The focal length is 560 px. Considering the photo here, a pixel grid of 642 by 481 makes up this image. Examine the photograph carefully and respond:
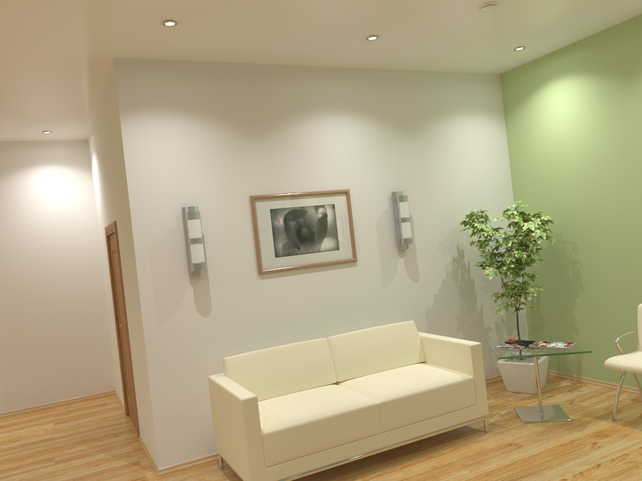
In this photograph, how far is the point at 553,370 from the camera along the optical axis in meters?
5.97

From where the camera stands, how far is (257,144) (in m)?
4.92

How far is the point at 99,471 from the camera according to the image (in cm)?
466

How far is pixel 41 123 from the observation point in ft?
20.4

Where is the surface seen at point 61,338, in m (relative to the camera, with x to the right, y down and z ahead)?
(-3.29, 1.25, 7.05)

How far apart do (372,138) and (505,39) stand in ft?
4.86

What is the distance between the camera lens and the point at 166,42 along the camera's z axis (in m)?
4.23

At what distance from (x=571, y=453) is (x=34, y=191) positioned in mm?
6541

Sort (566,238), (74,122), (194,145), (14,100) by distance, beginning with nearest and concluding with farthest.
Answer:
(194,145), (14,100), (566,238), (74,122)

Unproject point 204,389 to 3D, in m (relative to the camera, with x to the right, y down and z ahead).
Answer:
(-0.97, 1.24, 4.62)

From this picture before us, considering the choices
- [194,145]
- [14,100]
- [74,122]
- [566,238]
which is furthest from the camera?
[74,122]

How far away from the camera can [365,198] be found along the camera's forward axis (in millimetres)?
5389

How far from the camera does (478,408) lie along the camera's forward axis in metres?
4.55

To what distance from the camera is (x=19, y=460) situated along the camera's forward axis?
513cm

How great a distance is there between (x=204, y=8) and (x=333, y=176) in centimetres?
202

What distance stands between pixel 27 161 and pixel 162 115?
11.1 ft

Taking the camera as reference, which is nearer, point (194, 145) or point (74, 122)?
point (194, 145)

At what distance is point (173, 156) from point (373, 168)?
6.33 ft

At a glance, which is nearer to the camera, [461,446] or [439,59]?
[461,446]

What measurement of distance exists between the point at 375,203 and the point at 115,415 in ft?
12.4

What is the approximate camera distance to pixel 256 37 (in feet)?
14.2

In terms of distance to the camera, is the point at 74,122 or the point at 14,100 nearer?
the point at 14,100

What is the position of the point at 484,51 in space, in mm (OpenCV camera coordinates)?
(1564, -1810, 5323)
